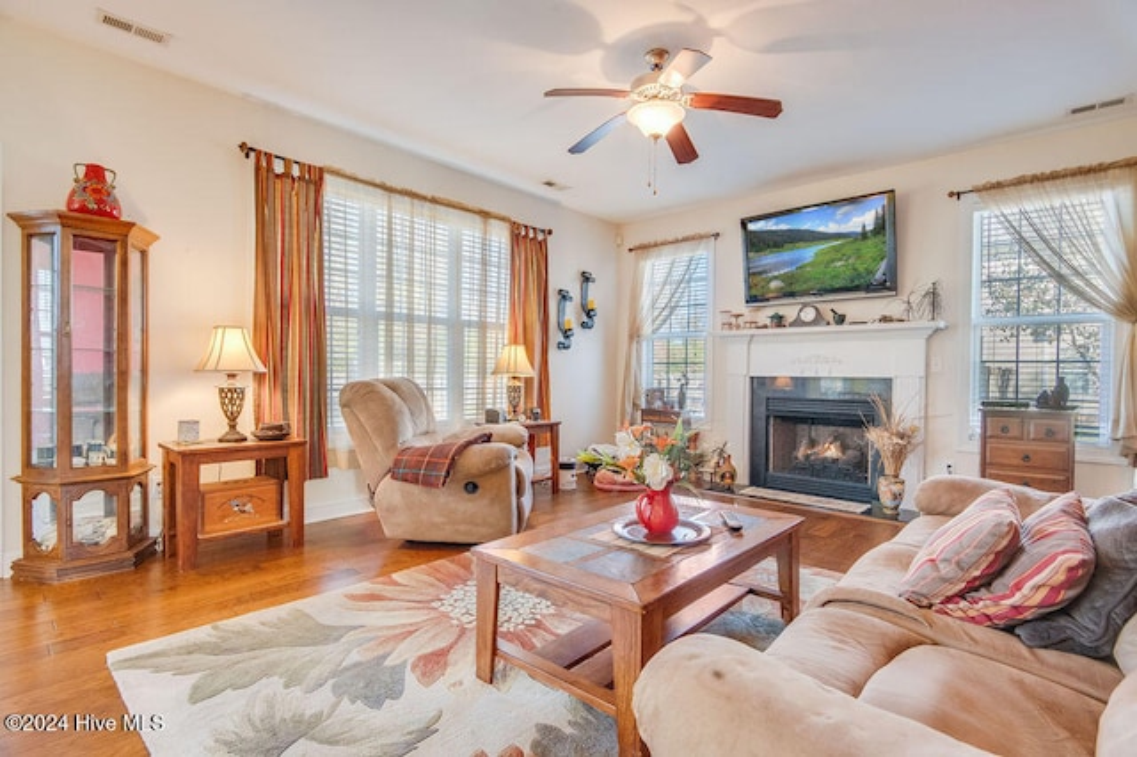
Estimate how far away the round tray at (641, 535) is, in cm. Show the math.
Opposite edges: (612, 531), (711, 533)
True size ≈ 36.8 cm
Apparent size = √((711 - 612)² + (533 - 531)²) = 99 px
Focal length ≈ 550 px
Depth = focal length × true size / apparent size = 550 × 36.8 / 99 = 204.4 cm
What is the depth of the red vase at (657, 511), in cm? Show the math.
Opposite edges: (668, 483), (668, 537)
True size ≈ 19.9 cm
Apparent size = 537 - 483 = 54 px
Depth = focal length × true size / apparent size = 550 × 19.9 / 54 = 202.7 cm
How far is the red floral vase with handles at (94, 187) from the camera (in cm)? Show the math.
Opposite edges: (93, 163), (93, 215)
True size ≈ 26.8 cm
Apparent size = 215 - 163 = 52 px
Depth = focal length × true size / apparent size = 550 × 26.8 / 52 = 283.5 cm
